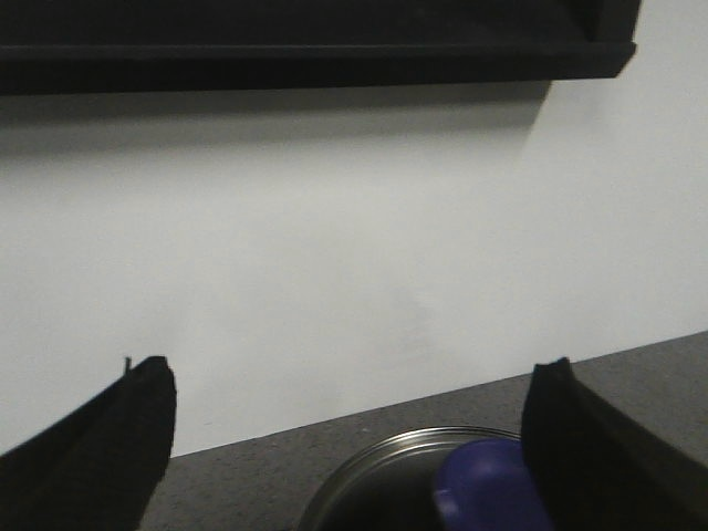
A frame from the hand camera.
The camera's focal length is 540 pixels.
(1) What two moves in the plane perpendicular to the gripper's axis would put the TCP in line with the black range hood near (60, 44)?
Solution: 136 mm to the left, then 69 mm up
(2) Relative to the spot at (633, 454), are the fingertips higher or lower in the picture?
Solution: higher
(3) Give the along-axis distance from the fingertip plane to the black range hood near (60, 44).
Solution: about 180 mm
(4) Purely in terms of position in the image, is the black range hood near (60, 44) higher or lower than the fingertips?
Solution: higher
